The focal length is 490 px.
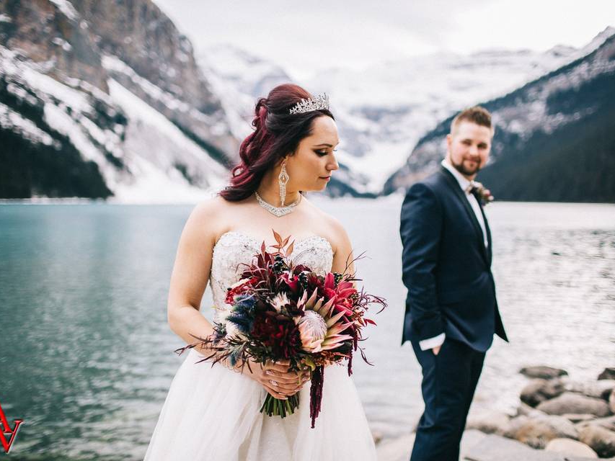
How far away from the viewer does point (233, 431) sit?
2.23 meters

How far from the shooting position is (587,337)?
1103 cm

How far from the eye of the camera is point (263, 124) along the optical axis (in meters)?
2.49

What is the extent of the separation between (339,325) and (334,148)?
0.94 meters

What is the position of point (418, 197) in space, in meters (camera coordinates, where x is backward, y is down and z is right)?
(-3.24, -0.22, 0.74)

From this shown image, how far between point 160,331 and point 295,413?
10.9 m

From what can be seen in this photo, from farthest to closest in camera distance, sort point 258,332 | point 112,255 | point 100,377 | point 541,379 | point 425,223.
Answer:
point 112,255 → point 100,377 → point 541,379 → point 425,223 → point 258,332

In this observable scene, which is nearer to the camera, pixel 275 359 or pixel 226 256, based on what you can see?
pixel 275 359

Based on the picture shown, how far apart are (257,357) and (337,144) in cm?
110

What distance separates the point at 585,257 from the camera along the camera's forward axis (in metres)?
21.2

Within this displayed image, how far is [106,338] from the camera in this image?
11912mm

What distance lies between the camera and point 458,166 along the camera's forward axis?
3.37 meters

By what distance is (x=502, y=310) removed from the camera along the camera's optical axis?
1458 centimetres

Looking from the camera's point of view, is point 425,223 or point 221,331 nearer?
point 221,331

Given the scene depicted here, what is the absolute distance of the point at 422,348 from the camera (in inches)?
124

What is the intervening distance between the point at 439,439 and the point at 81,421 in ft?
20.6

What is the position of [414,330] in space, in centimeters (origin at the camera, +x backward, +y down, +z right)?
(-316, 65, 70)

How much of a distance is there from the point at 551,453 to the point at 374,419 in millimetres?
3175

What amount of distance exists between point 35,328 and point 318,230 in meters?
12.6

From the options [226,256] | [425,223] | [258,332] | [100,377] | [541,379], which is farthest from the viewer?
[100,377]

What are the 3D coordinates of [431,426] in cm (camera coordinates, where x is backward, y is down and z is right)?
(-306, 123, 78)

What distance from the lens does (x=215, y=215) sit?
2462mm

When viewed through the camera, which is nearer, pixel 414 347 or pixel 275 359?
pixel 275 359
